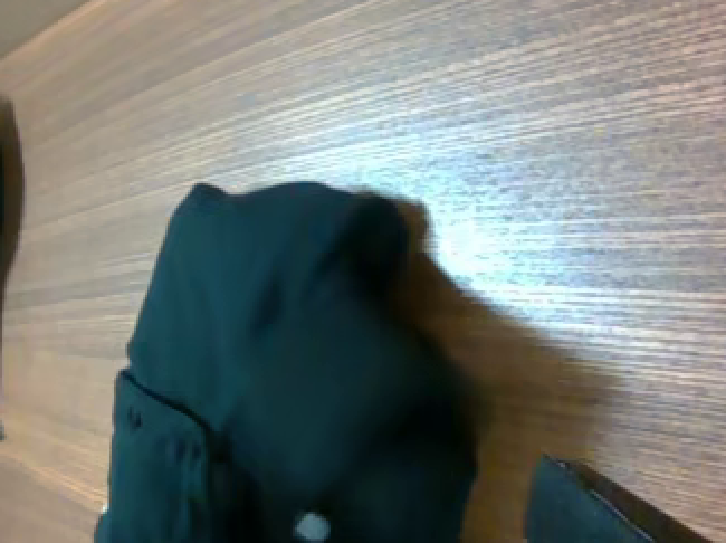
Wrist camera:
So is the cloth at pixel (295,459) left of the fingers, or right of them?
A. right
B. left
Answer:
A.
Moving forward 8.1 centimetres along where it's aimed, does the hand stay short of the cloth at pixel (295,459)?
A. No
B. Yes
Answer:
B.
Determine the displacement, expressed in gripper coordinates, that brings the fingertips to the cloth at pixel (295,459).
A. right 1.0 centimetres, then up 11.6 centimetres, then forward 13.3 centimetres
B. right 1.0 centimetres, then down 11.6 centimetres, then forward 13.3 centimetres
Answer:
B.
